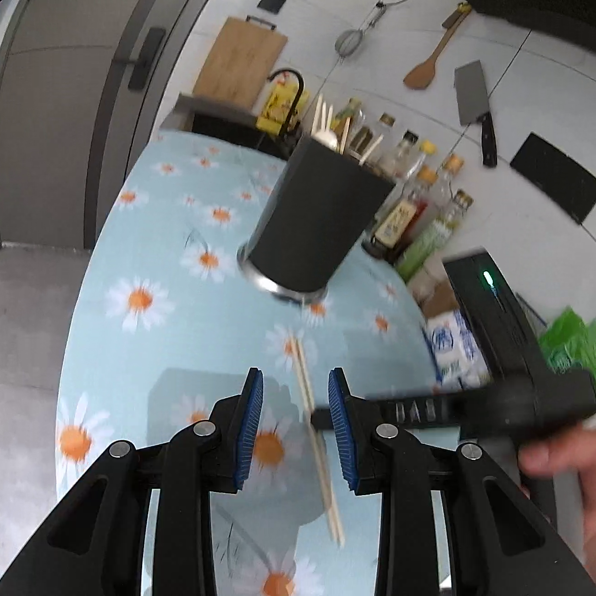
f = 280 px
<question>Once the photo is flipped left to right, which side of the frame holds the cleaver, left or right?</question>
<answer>left</answer>
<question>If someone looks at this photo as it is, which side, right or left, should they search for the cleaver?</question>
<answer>right</answer>
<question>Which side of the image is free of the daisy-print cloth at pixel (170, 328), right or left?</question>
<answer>right</answer>
